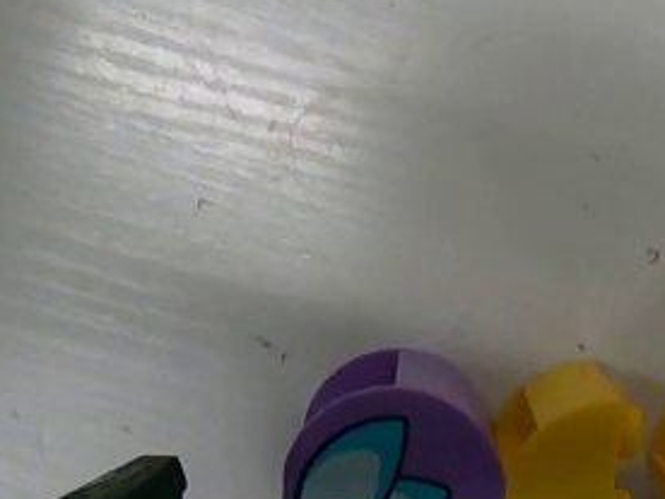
- Given 100 millimetres, is point [46, 447] nearer the camera than that?
- no
- Which of point [345, 449] and point [432, 102] is at the front, depth-wise?
- It looks like point [345, 449] is nearer.
- Let me know the depth of point [495, 218]. A rough figure will do.
- About 183 millimetres from the camera.
- Where along the depth axis is point [22, 184], counting from the camera? A rough figure will do.
- I'd estimate 190 millimetres.
- Looking at this photo, what's the depth of point [326, 131]? A rough figure will do.
- The depth is 184 millimetres.
- Between point [46, 447] and point [432, 102], what's the distance? A rough figure will do.
- 102 millimetres
